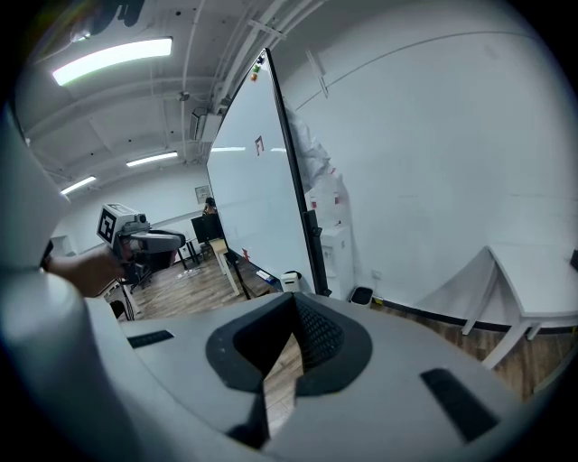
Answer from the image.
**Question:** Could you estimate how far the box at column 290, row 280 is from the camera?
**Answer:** ~17.4 in

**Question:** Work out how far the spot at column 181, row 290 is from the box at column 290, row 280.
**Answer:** ~120.5 in

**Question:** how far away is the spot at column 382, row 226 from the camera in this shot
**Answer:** ~39.7 in

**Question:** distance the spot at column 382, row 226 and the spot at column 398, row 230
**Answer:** ~5.3 in

